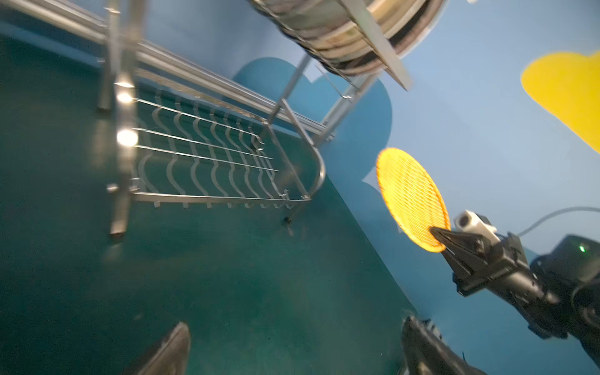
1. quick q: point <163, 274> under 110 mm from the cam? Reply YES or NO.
NO.
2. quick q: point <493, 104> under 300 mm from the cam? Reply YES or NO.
NO.
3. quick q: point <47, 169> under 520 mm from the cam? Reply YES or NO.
YES.
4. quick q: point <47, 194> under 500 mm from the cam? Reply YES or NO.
YES.
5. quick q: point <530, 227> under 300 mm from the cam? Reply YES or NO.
NO.
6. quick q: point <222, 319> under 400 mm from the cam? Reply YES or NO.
YES.
